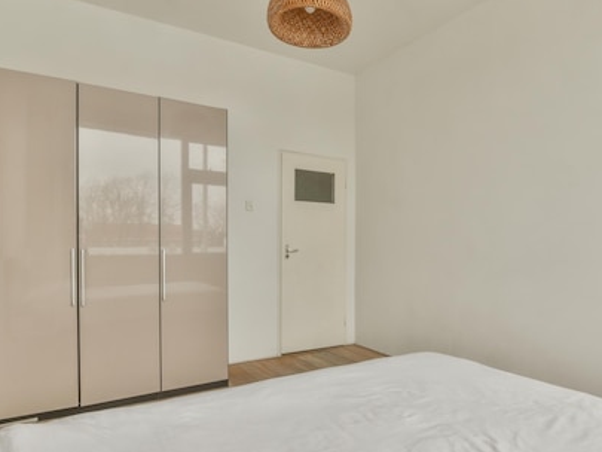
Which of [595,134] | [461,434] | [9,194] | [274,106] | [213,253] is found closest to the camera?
[461,434]

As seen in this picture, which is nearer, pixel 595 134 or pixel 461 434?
pixel 461 434

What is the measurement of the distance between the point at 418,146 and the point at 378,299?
1.56 metres

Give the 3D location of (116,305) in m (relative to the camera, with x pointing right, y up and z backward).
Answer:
(-1.25, -0.55, -2.97)

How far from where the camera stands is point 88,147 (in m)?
2.96

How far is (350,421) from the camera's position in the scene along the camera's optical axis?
1.29 m

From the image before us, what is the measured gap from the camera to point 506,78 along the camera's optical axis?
9.47 ft

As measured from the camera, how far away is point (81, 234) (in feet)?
9.53

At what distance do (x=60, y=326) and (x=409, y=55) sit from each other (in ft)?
11.6

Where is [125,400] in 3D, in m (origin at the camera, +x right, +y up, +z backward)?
(-1.22, -1.24, -3.00)

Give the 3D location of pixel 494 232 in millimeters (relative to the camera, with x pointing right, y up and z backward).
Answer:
(1432, -50, -2919)

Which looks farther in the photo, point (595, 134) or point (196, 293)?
point (196, 293)

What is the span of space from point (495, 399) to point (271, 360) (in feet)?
9.06

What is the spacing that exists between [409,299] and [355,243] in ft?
3.32

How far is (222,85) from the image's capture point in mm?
3930

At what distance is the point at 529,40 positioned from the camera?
8.99 ft

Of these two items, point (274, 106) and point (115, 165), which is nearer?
point (115, 165)

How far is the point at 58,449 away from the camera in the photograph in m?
1.10

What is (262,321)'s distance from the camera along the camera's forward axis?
13.1 ft

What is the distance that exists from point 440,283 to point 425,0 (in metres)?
2.21

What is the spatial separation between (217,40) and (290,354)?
302cm

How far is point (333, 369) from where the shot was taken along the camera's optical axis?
182 cm

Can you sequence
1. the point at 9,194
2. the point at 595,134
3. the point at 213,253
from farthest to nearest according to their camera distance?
the point at 213,253, the point at 9,194, the point at 595,134
